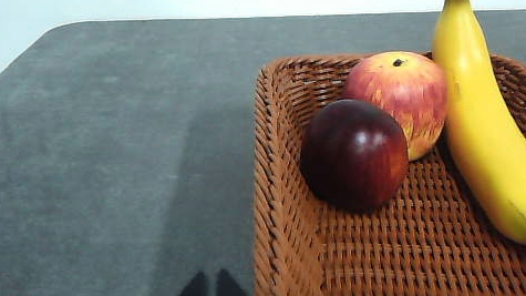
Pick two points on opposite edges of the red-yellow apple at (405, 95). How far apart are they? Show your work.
True size ≈ 6.8 cm
Edges: (366, 58), (441, 129)
Apparent size = √((441 - 366)² + (129 - 58)²) = 103 px
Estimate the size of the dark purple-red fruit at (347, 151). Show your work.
True size ≈ 6.3 cm
Edges: (304, 132), (403, 177)
Apparent size = √((403 - 304)² + (177 - 132)²) = 109 px
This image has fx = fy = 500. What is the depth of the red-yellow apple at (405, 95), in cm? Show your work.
Distance from the camera = focal length × true size / apparent size = 500 × 6.8 / 103 = 33.0 cm
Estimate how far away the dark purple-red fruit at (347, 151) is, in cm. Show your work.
Distance from the camera = focal length × true size / apparent size = 500 × 6.3 / 109 = 28.9 cm
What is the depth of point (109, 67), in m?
0.569
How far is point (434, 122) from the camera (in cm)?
32.9
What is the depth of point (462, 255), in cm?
28.1
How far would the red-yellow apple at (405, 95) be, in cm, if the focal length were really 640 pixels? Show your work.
Distance from the camera = focal length × true size / apparent size = 640 × 6.8 / 103 = 42.3 cm
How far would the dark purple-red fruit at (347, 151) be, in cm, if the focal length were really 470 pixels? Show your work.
Distance from the camera = focal length × true size / apparent size = 470 × 6.3 / 109 = 27.2 cm
